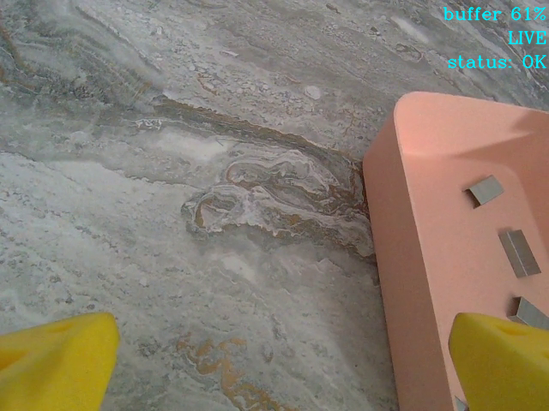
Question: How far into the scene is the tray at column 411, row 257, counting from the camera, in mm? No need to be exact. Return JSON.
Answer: {"estimate_mm": 133}

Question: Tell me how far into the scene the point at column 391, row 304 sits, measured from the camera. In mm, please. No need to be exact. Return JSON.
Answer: {"estimate_mm": 152}

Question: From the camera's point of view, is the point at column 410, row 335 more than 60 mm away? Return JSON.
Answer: {"estimate": true}

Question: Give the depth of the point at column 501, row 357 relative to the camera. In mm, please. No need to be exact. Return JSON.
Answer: {"estimate_mm": 73}

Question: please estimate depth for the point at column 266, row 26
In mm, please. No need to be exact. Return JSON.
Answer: {"estimate_mm": 214}

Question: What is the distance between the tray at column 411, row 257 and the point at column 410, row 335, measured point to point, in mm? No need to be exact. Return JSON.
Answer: {"estimate_mm": 32}

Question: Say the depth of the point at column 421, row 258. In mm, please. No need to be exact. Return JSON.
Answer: {"estimate_mm": 127}

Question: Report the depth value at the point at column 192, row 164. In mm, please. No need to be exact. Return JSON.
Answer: {"estimate_mm": 164}

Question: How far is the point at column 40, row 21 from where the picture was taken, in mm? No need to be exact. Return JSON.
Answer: {"estimate_mm": 172}

